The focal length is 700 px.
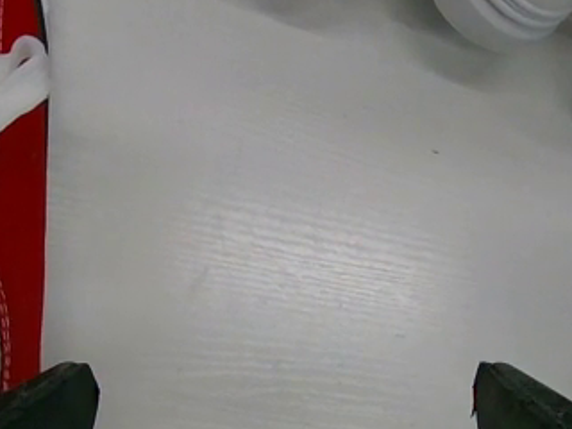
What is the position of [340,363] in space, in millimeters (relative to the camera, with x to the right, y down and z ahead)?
(25, 68, 314)

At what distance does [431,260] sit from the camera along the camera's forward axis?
336 millimetres

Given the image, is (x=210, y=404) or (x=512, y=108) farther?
(x=512, y=108)

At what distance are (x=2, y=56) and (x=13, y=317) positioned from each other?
7.6 cm

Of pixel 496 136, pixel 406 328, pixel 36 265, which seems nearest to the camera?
pixel 36 265

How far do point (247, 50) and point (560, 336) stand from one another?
0.711 feet

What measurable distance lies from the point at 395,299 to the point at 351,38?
4.78 inches

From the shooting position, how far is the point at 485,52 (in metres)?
0.35

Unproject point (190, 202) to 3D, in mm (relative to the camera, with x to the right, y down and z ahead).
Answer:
(-39, -4, 295)

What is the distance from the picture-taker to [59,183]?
0.908 feet

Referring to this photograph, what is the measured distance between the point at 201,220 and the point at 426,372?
131mm

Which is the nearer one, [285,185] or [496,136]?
[285,185]

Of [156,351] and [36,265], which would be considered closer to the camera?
[36,265]

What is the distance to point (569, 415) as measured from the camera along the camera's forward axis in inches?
4.14

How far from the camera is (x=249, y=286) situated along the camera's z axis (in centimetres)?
30.1

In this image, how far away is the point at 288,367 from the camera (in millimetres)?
305

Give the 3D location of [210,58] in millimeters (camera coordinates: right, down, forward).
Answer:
(-31, -64, 303)

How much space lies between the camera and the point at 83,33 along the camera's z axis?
0.28 metres

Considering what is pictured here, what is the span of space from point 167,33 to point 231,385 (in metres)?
0.15

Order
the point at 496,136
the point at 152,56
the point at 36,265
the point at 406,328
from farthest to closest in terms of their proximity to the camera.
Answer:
the point at 496,136 → the point at 406,328 → the point at 152,56 → the point at 36,265

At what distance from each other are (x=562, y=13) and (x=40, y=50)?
19.7cm

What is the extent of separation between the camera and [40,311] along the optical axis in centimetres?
23.2

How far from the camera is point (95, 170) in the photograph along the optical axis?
0.28m
